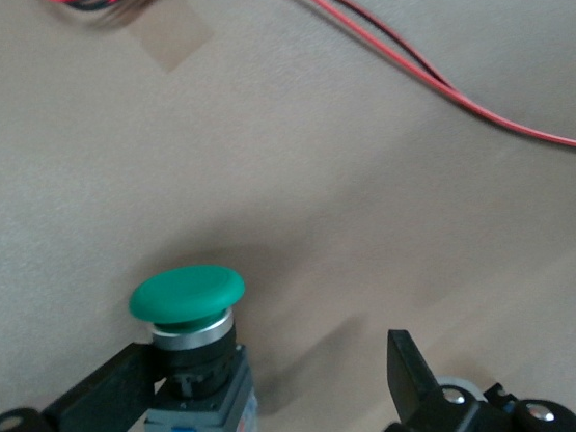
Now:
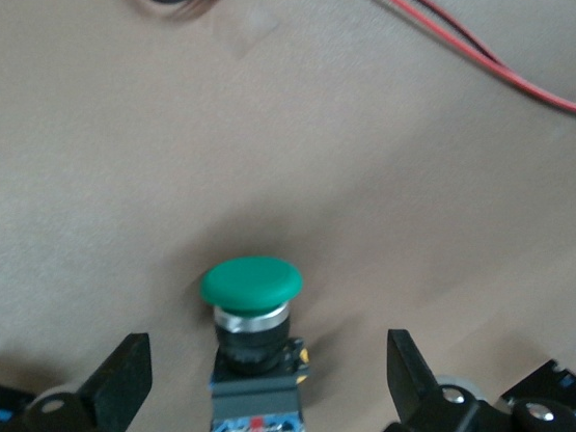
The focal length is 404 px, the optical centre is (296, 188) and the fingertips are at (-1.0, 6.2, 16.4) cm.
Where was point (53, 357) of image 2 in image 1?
out of view
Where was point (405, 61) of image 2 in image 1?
[347, 77]
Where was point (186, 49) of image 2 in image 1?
[111, 59]
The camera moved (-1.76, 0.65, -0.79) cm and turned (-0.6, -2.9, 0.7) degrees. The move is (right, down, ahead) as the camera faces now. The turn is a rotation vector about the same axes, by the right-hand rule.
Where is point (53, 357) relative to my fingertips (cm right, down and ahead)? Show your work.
Same point in image 1: out of view, so can't triangulate
Depth ≈ 16.9 cm
Right of the camera ≈ -10.3 cm
Down from the camera ≈ 7.2 cm
Offset = (right, down, depth) − fingertips = (-10.3, 7.2, 16.9) − (-1.0, 6.2, 16.4) = (-9.3, 1.0, 0.5) cm
Between the fingers? no
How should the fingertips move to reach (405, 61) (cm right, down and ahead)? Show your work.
Same point in image 1: (347, 77)
Lens distortion: small
With the camera's turn undone = (347, 77) rotated by (0.6, 2.9, -0.7) degrees = (367, 71)
Disparity in x = 367 − 405 = -38 px
Pixels from centre = 367 − 296 = 71 px
Depth = (focal length × move right − pixels from centre × move ahead) / disparity = (404 × (-1.76) − 71 × (-0.79)) / (-38) = (-711.04 − (-56.09)) / (-38) = -654.95 / (-38) = 17.2 cm
Right of the camera = (x − centre x) × depth / focal length = (405 − 296) × 17.2 / 404 = 4.6 cm
Down from the camera = (y − centre y) × depth / focal length = (61 − 188) × 17.2 / 404 = -5.4 cm
Offset = (right, down, depth) − fingertips = (4.6, -5.4, 17.2) − (-1.0, 6.2, 16.4) = (5.6, -11.6, 0.8) cm
Between the fingers? no
